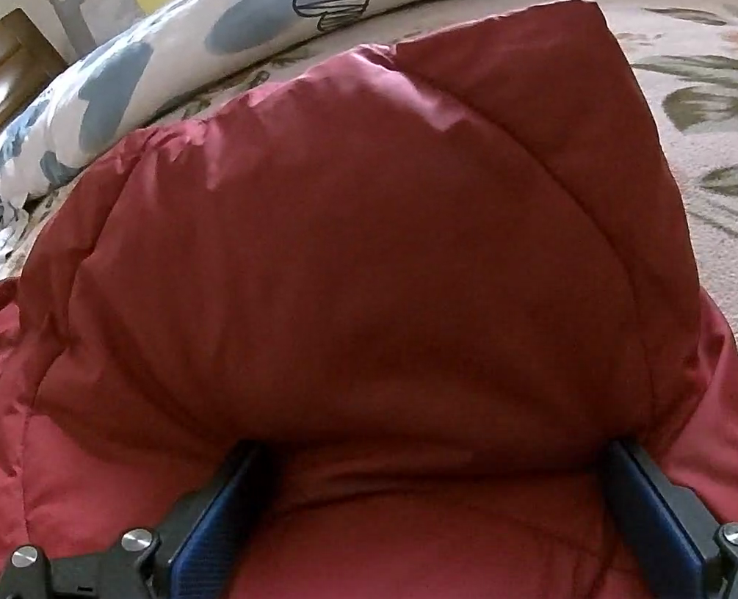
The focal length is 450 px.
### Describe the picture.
A two-fingered gripper is at a puffy red fabric item lying on a floral-patterned surface, with a white and blue patterned fabric item behind it.

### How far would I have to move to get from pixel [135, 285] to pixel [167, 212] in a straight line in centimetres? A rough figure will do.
2

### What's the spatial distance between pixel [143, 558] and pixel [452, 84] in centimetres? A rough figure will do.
12

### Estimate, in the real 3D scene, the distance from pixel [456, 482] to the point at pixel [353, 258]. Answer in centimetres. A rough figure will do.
6

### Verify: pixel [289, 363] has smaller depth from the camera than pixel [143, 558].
no

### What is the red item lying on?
A floral-patterned fabric surface

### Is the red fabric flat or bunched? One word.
Bunched

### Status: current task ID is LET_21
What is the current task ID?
The current task ID is LET_21.

